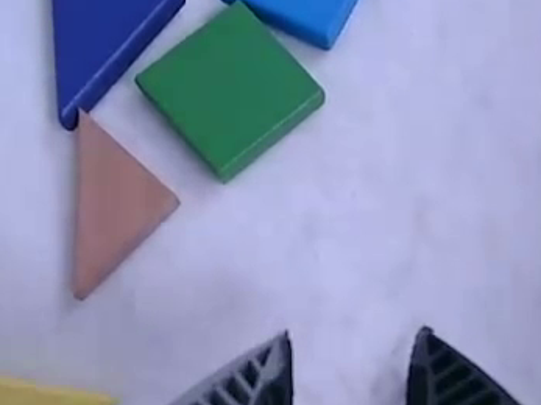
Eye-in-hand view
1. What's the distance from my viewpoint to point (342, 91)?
approx. 19.3 centimetres
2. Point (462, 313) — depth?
approx. 17.4 centimetres
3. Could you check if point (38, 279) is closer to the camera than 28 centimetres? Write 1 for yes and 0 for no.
1
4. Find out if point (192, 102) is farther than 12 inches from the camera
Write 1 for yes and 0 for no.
0
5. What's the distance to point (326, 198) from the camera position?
approx. 18.6 centimetres
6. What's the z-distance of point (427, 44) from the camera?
approx. 19.4 centimetres
